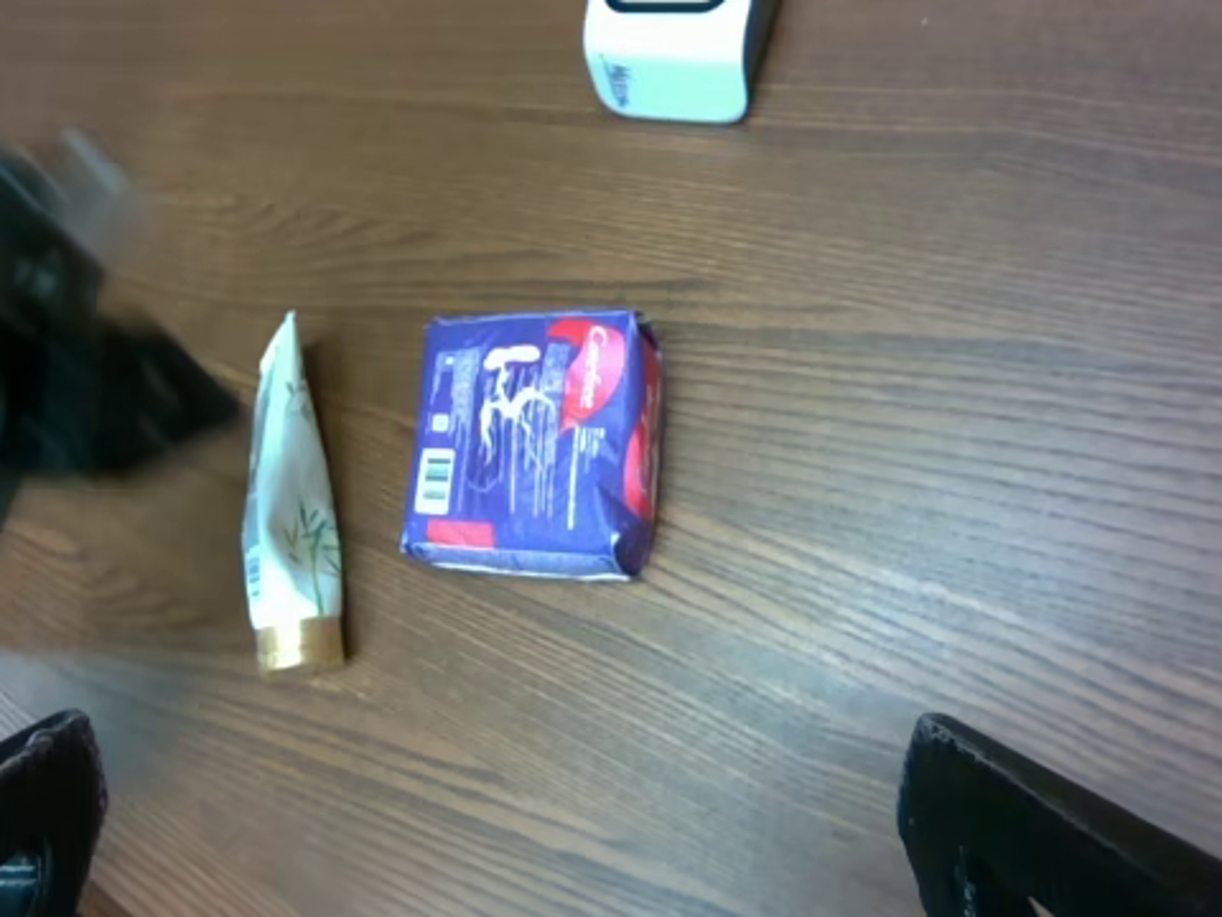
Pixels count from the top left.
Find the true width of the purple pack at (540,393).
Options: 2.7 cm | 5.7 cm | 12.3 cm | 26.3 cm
12.3 cm
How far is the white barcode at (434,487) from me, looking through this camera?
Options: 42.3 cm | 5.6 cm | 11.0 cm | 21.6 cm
42.3 cm
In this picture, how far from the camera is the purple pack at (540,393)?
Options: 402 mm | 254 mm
402 mm
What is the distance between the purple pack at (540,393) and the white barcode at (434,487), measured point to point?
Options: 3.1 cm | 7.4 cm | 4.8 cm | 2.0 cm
7.4 cm
